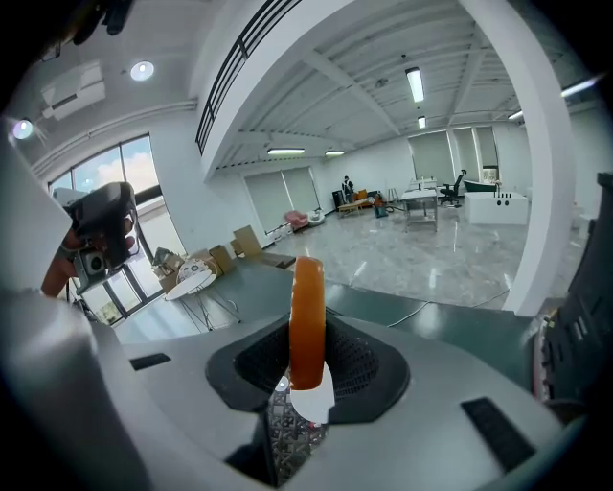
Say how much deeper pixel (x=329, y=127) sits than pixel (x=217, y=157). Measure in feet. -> 2.3 feet.
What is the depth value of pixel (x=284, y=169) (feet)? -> 17.9 feet.
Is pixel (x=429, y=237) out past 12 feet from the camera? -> Nope.
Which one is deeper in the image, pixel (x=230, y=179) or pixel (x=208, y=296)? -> Pixel (x=230, y=179).
